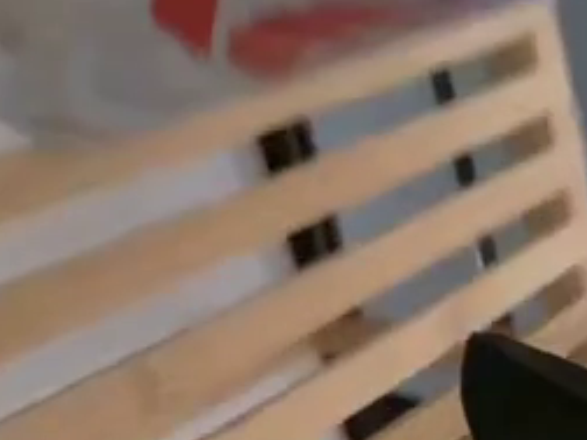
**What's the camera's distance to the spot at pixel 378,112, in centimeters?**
23.0 centimeters from the camera.

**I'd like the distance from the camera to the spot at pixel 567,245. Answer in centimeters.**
28.5 centimeters from the camera.

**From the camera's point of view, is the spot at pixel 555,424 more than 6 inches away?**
nope

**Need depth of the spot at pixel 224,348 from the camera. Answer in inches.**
It's about 7.3 inches away.

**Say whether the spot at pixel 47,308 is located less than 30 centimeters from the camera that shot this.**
yep

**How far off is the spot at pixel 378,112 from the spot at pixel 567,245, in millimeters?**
97 millimeters

